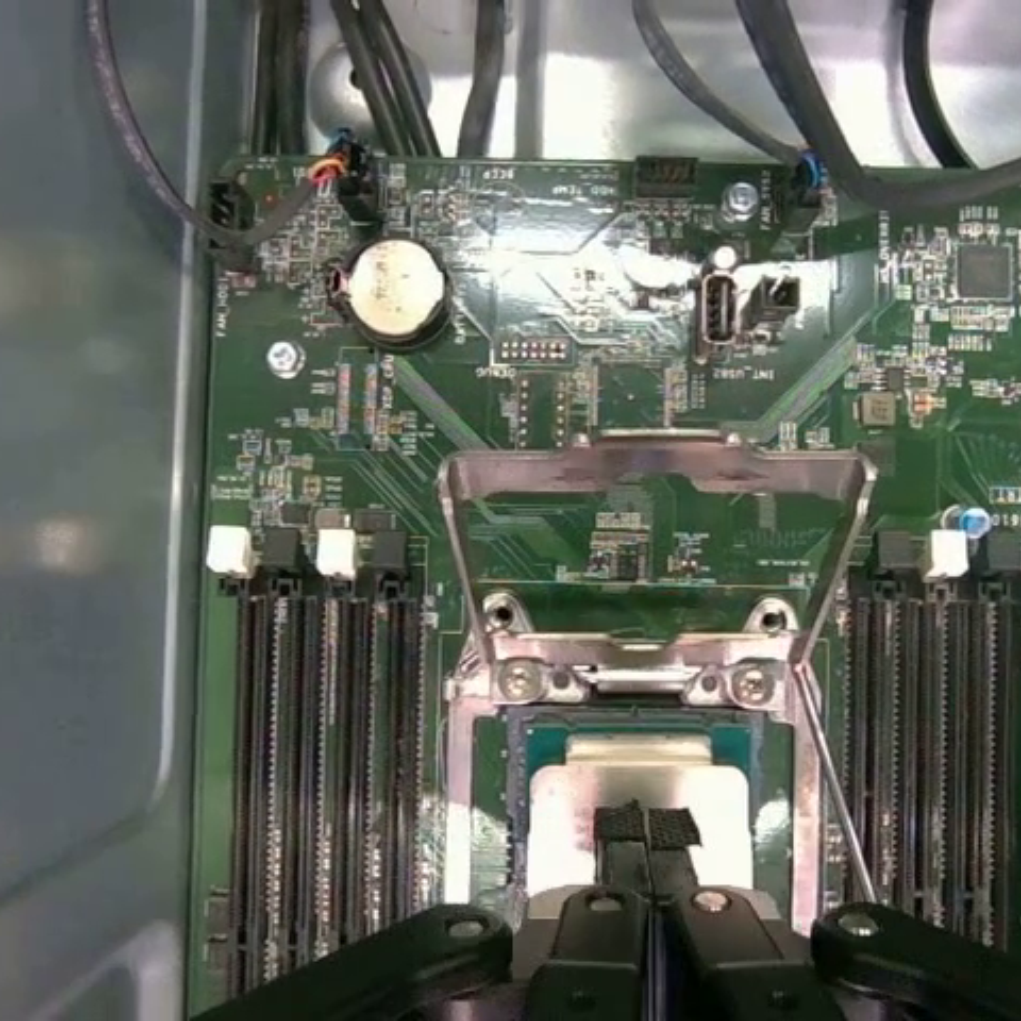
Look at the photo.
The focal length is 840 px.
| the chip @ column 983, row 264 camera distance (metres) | 0.18 |
